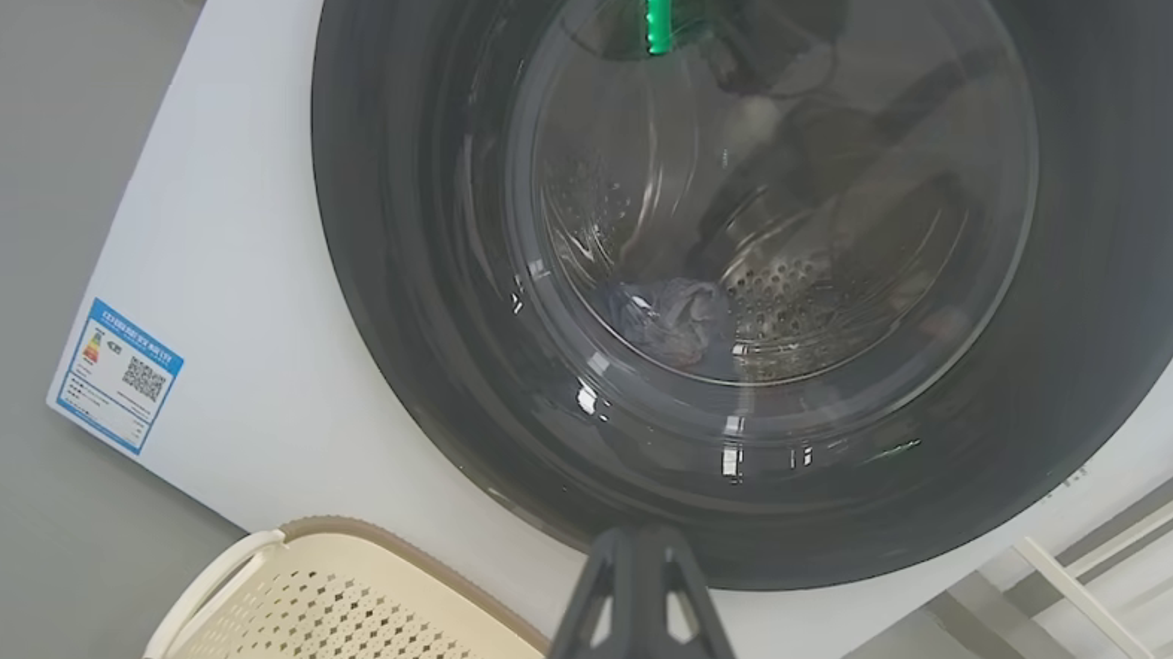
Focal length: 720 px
100 mm of clearance, enough for the warning sticker at column 119, row 373?
[1] Yes [2] No
[1] Yes
What's the depth to the warning sticker at column 119, row 373?
[1] 894 mm [2] 479 mm [3] 257 mm [4] 138 mm
[2] 479 mm
